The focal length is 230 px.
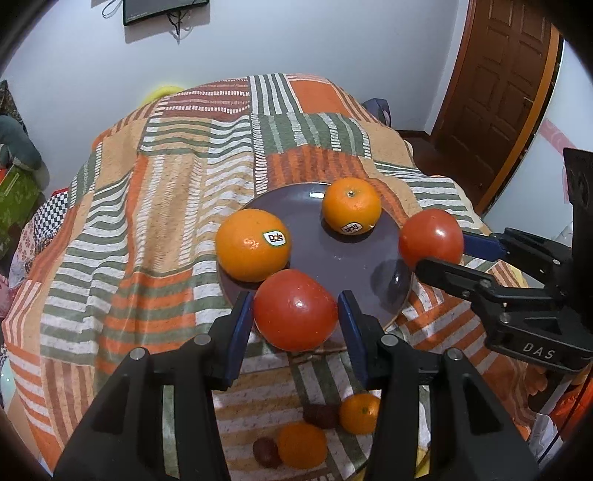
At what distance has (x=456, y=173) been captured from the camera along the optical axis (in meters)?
1.551

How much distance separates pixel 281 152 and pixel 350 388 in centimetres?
31.9

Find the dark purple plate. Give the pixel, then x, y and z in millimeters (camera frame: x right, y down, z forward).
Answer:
(345,259), at (49, 21, 228)

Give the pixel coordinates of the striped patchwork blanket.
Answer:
(148, 207)

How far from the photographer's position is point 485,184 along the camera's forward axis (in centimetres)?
136.6

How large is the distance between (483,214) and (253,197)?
134.0 cm

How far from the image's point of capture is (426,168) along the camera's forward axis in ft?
4.972

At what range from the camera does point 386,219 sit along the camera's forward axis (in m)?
0.243

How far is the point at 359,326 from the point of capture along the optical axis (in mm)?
85

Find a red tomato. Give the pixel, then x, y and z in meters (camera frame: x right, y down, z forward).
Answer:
[295, 310], at (-0.001, 0.034, 0.106)

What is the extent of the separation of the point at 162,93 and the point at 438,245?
1.239 meters

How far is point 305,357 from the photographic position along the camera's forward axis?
170mm

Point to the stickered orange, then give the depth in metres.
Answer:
[253, 244], 0.175 metres

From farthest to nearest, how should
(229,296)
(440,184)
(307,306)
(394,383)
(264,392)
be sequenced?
1. (440,184)
2. (229,296)
3. (264,392)
4. (307,306)
5. (394,383)

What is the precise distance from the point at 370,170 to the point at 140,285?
1.227ft

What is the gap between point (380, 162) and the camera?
1.289 ft

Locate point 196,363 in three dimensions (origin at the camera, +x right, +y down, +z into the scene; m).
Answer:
(-0.033, 0.041, 0.062)

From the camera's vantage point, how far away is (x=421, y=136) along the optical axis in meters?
1.822

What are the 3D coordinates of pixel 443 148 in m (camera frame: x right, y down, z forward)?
(1.346, -0.832, 1.669)

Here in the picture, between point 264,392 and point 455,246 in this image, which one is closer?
point 455,246

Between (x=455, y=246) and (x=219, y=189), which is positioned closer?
(x=455, y=246)
